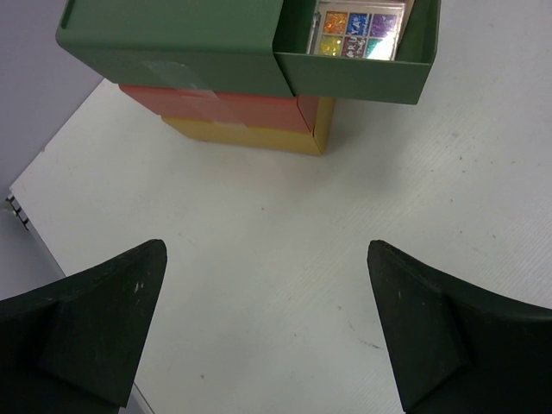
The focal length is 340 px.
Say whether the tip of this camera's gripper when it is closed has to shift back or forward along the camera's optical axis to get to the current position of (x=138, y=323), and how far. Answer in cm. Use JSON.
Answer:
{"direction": "back", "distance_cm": 2.6}

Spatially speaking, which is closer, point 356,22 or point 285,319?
point 356,22

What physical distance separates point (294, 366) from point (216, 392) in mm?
105

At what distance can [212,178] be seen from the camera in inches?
18.34

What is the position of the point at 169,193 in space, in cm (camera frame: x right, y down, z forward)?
(-15.5, -2.6, 48.0)

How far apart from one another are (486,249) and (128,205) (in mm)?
467

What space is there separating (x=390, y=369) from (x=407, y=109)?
0.300 m

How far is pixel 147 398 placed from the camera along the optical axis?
0.432 metres

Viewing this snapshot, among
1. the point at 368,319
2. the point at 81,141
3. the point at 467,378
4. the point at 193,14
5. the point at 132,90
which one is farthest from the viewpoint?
the point at 81,141

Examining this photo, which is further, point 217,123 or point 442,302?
point 217,123

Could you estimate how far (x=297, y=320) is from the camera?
0.398 metres

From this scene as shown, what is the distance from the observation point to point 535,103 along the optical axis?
37.0 cm

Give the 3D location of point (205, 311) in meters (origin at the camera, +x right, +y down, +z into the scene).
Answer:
(-0.093, 0.129, 0.432)

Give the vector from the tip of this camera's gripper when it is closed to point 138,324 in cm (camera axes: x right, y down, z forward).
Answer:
(-4.6, 2.5, -2.6)

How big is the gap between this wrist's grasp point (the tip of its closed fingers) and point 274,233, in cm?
27.7

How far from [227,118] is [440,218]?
10.23 inches

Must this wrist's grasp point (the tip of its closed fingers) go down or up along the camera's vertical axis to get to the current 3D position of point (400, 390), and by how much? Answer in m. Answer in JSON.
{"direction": "down", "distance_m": 0.043}

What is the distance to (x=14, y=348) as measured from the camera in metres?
0.068

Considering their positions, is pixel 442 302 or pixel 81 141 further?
pixel 81 141

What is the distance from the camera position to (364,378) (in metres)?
0.365

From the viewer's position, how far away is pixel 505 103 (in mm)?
378

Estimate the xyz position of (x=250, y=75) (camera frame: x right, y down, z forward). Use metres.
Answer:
(-0.022, -0.106, 0.261)

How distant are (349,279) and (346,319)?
0.150ft

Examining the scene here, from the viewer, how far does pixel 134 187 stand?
0.500 metres

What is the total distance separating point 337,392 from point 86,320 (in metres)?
0.347

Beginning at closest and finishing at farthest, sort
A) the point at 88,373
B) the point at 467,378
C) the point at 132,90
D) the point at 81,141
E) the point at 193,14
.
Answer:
the point at 467,378
the point at 88,373
the point at 193,14
the point at 132,90
the point at 81,141

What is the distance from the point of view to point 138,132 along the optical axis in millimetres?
517
